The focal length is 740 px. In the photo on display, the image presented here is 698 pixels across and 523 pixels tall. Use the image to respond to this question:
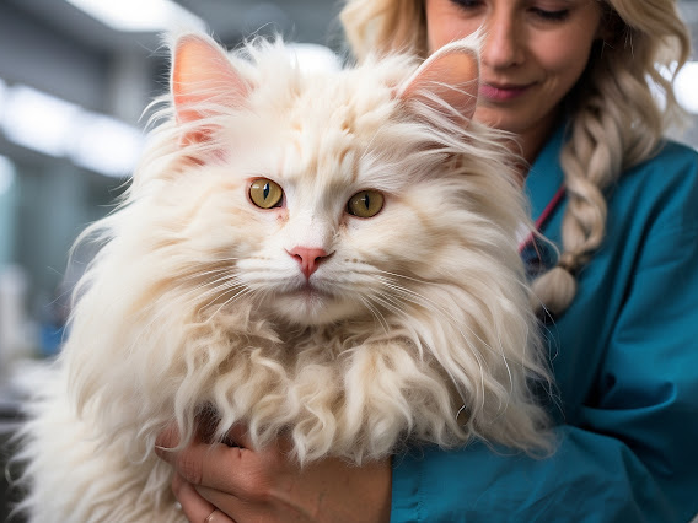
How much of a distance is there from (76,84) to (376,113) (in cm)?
600

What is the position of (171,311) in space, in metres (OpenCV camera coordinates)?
(-0.27, 0.08, 1.13)

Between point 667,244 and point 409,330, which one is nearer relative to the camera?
point 409,330

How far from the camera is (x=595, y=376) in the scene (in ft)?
4.70

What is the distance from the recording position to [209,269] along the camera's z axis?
3.67ft

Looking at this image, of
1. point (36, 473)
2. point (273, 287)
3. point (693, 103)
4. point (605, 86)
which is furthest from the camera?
point (693, 103)

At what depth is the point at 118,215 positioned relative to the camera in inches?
49.6

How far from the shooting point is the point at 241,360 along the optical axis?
3.74 ft

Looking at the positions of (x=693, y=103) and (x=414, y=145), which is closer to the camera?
(x=414, y=145)

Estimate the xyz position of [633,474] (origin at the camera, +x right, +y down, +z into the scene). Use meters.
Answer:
(0.48, 0.36, 1.25)

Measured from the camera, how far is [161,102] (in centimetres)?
132

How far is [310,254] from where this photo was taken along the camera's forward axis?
3.39ft

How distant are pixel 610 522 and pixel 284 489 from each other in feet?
1.70

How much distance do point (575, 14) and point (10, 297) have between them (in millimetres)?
3003

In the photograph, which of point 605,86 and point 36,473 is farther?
point 605,86

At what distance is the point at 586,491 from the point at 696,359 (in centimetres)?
34

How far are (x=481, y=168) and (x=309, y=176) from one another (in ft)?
1.06

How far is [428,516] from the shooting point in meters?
1.12

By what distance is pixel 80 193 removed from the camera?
22.4 ft

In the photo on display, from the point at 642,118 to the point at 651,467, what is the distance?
0.73m

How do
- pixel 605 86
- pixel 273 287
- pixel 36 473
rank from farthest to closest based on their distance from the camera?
1. pixel 605 86
2. pixel 36 473
3. pixel 273 287

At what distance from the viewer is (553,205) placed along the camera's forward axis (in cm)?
151

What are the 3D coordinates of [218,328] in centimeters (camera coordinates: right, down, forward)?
(-20, 10, 113)
